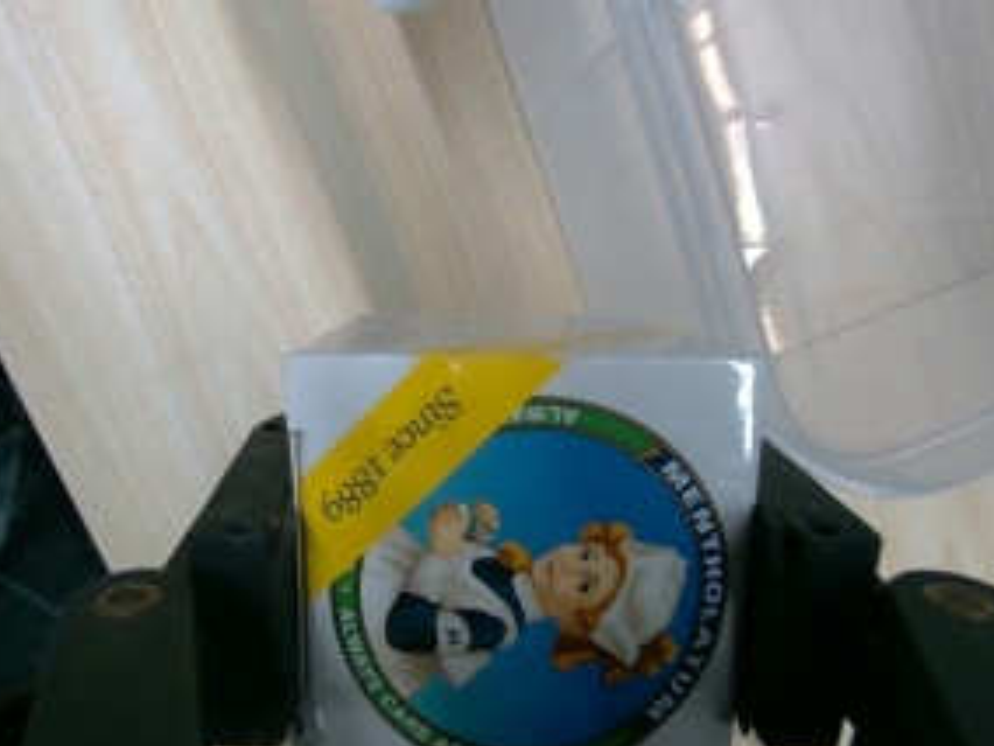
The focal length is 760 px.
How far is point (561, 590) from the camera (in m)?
0.081
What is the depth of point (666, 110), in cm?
22.6
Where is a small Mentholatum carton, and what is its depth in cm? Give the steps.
Position in the image: (530, 446)
Opposite edges: (302, 558), (740, 558)
Size in pixels = 740 − 302 = 438 px
Physical size ≈ 4.7 cm
Depth = focal length × physical size / size in pixels = 760 × 4.7 / 438 = 8.2 cm
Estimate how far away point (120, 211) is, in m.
0.215
